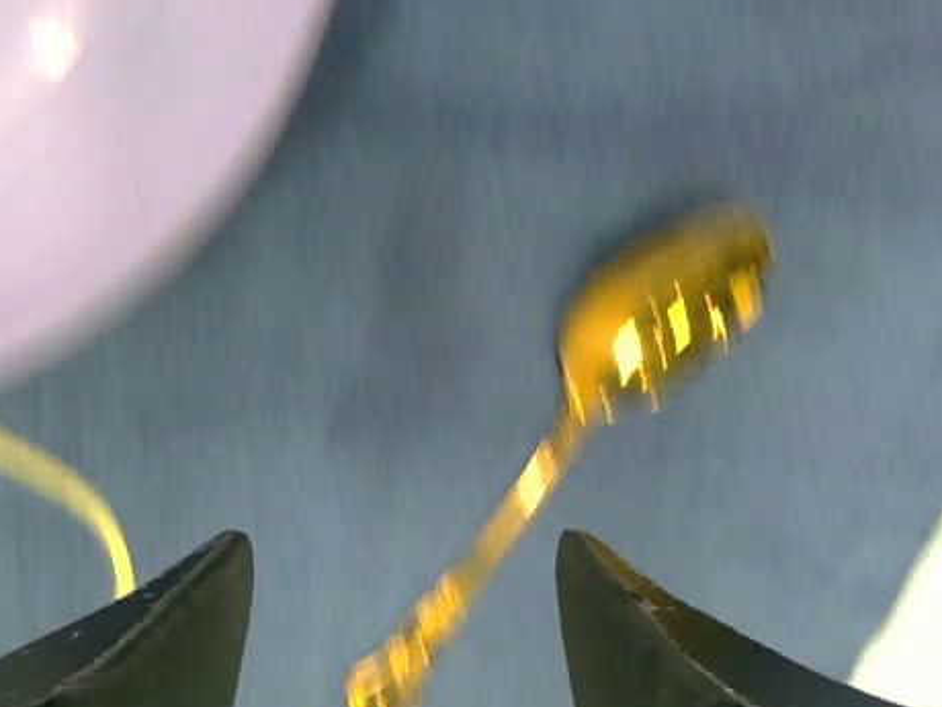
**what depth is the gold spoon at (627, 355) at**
About 177 mm

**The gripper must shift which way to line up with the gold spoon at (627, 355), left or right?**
Right

